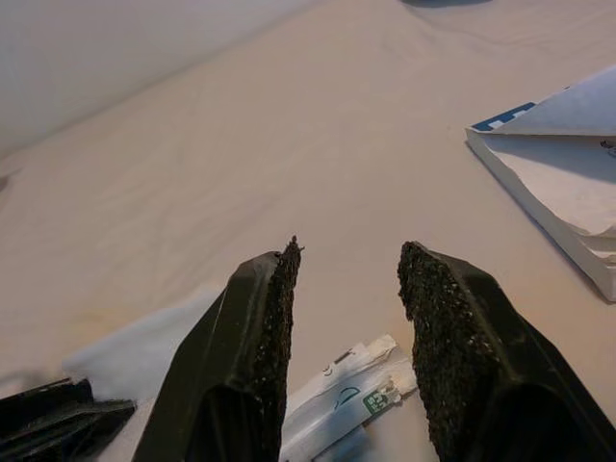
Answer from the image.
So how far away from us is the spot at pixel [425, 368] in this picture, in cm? 8.6
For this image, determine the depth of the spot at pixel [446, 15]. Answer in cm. 47.4
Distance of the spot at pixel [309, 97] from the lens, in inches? 18.3
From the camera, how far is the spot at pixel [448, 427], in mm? 72
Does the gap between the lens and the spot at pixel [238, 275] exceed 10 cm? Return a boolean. False
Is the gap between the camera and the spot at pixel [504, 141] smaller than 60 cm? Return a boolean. True
